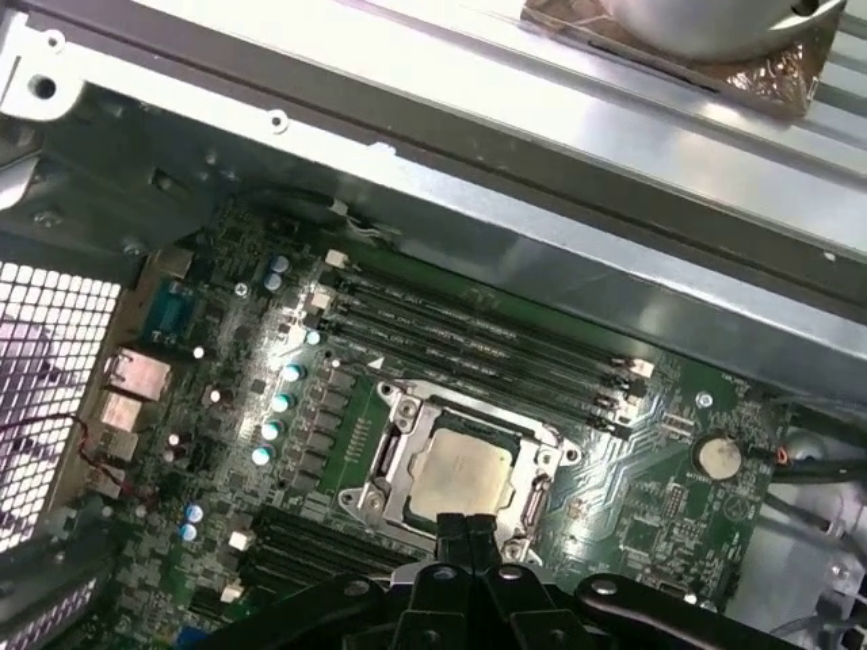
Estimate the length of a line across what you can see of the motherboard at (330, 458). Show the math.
Real span ≈ 30.5 cm
Opposite edges: (99, 419), (751, 530)
Span in the image = √((751 - 99)² + (530 - 419)²) = 661 px
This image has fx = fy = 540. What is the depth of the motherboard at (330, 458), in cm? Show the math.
Depth = focal length × real span / span in the image = 540 × 30.5 / 661 = 24.9 cm
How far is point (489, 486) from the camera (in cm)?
25.0
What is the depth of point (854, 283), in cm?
11.0
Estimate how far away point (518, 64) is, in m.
0.286
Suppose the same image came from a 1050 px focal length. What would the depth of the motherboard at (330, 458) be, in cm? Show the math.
Depth = focal length × real span / span in the image = 1050 × 30.5 / 661 = 48.4 cm
